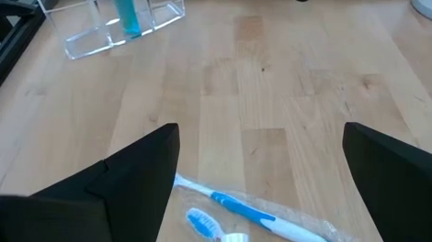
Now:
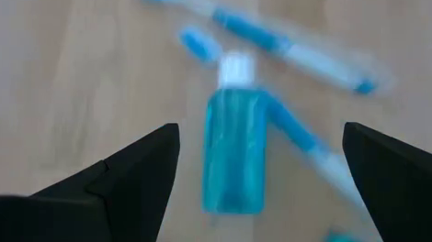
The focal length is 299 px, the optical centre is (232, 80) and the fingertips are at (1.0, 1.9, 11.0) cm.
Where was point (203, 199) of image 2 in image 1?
out of view
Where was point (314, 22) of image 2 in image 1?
[289, 198]
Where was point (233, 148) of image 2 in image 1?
out of view
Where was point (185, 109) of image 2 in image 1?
out of view
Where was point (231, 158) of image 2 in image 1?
out of view
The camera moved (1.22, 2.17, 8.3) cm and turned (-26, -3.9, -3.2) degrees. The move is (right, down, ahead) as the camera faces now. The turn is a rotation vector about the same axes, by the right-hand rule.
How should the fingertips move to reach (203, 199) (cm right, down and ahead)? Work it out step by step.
In image 1: out of view, so can't triangulate
Depth ≈ 16.6 cm
Right of the camera = (x - centre x) · depth / focal length = (203 - 232) · 16.6 / 299 = -1.6 cm
Down from the camera = (y - centre y) · depth / focal length = (199 - 80) · 16.6 / 299 = 6.6 cm
Offset = (right, down, depth) - fingertips = (-1.6, 6.6, 16.6) - (1.0, 1.9, 11.0) = (-2.6, 4.7, 5.6) cm
Between the fingers? no
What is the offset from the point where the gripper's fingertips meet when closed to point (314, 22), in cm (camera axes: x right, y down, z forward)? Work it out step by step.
In image 1: (289, 198)
Lens distortion: small
With the camera's turn undone = (289, 198) rotated by (26, 3.9, 3.2) degrees = (303, 61)
Parallax in y = 61 - 22 = 39 px
Pixels from centre = 61 - 80 = -19 px
Depth = (focal length · move down - pixels from centre · move ahead) / parallax = (299 · 2.17 - (-19) · 8.3) / 39 = (648.83 - (-157.7)) / 39 = 806.53 / 39 = 20.7 cm
Right of the camera = (x - centre x) · depth / focal length = (314 - 232) · 20.7 / 299 = 5.7 cm
Down from the camera = (y - centre y) · depth / focal length = (22 - 80) · 20.7 / 299 = -4.0 cm
Offset = (right, down, depth) - fingertips = (5.7, -4.0, 20.7) - (1.0, 1.9, 11.0) = (4.7, -5.9, 9.7) cm
Between the fingers? no
